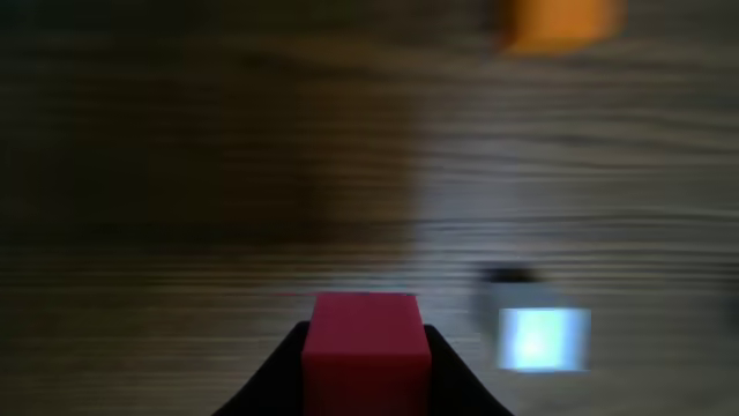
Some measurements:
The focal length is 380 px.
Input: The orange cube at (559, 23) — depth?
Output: 4.9 inches
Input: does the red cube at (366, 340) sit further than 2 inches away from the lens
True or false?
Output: True
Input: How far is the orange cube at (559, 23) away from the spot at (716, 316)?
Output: 6.1 inches
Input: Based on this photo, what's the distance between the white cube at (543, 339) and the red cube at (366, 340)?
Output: 3.9 inches
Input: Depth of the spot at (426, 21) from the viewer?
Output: 5.7 inches
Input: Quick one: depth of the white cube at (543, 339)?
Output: 5.8 inches
